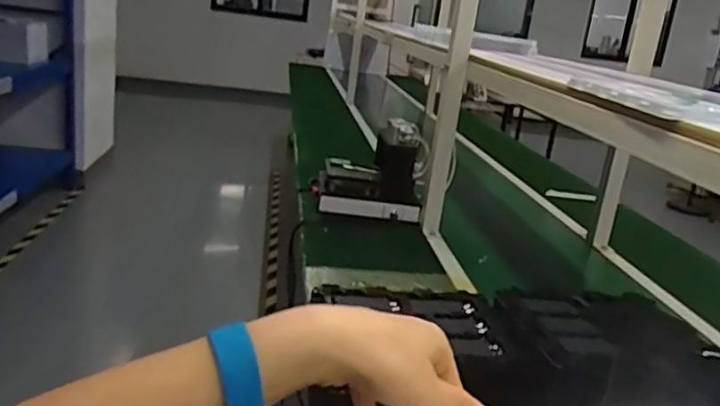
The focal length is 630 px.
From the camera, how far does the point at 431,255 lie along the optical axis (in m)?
1.355

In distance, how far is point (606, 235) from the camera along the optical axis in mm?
1539

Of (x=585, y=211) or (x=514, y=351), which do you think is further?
(x=585, y=211)

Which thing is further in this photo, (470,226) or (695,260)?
(470,226)

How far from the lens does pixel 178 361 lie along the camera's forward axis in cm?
31.1

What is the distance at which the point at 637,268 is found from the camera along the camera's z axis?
148.7 centimetres

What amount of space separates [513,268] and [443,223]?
22.5cm

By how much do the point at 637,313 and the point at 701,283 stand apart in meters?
0.569

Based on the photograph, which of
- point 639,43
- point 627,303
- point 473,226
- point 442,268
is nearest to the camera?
point 627,303

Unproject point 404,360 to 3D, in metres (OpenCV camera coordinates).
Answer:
(0.024, 0.084, 0.337)

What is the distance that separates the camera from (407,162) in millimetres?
1564

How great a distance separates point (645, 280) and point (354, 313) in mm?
1304

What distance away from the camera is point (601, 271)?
151.7cm

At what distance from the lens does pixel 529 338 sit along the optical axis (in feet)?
2.849

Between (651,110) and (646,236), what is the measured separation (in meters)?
0.913

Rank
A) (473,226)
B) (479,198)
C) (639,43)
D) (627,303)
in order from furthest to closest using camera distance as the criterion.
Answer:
(479,198) → (473,226) → (639,43) → (627,303)

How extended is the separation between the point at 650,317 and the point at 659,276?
0.602m

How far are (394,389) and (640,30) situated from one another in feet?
4.394

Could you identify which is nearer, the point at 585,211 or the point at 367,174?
the point at 367,174

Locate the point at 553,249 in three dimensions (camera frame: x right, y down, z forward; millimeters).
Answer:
(472, 114, 1528)

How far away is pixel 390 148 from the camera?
1573 mm

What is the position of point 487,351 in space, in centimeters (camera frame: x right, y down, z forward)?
(17.3, 20.1, 85.2)

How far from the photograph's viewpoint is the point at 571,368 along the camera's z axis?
80.2 centimetres
